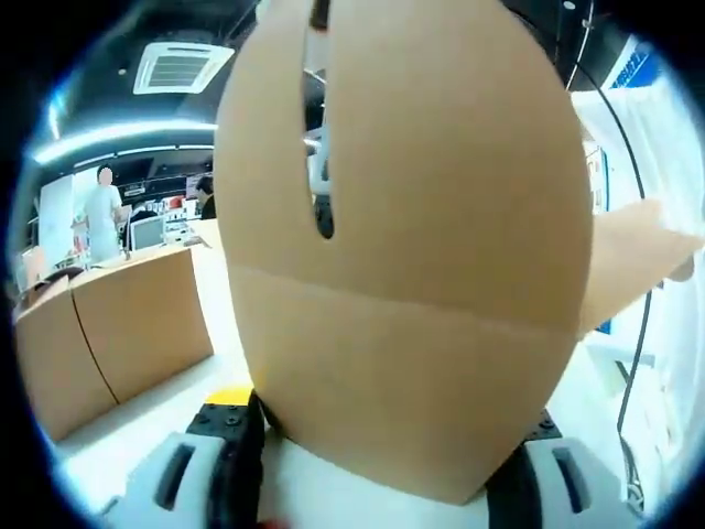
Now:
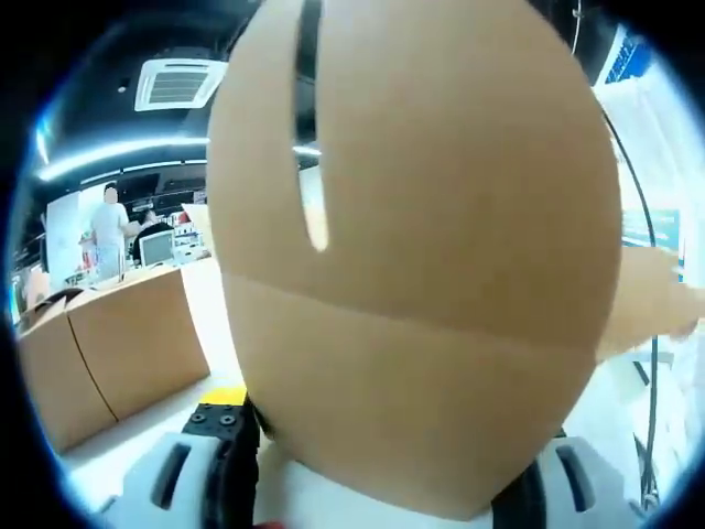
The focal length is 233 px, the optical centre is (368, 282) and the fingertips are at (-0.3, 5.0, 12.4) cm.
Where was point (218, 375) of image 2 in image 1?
[222, 353]
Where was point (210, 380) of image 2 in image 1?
[214, 360]
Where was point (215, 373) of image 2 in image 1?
[218, 352]
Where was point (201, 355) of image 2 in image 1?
[205, 334]
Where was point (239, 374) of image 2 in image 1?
[244, 364]
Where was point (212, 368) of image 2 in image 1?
[215, 348]
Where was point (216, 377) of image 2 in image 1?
[219, 355]
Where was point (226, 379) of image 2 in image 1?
[229, 356]
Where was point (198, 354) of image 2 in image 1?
[203, 333]
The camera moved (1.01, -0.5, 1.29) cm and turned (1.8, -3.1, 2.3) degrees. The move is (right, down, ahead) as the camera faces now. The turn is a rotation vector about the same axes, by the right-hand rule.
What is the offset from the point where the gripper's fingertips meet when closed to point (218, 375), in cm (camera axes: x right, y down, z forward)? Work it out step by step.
Match in image 1: (222, 353)
Lens distortion: too large to triangulate
Depth by eye ≈ 13.8 cm
Right of the camera ≈ -11.2 cm
Down from the camera ≈ 6.9 cm
Offset = (right, down, depth) − fingertips = (-11.2, 6.9, 13.8) − (-0.3, 5.0, 12.4) = (-10.9, 1.9, 1.4) cm
Between the fingers? no
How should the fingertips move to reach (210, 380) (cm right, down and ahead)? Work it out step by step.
Match in image 1: (214, 360)
Lens distortion: too large to triangulate
Depth by eye ≈ 13.1 cm
Right of the camera ≈ -11.6 cm
Down from the camera ≈ 7.2 cm
Offset = (right, down, depth) − fingertips = (-11.6, 7.2, 13.1) − (-0.3, 5.0, 12.4) = (-11.3, 2.2, 0.7) cm
Between the fingers? no
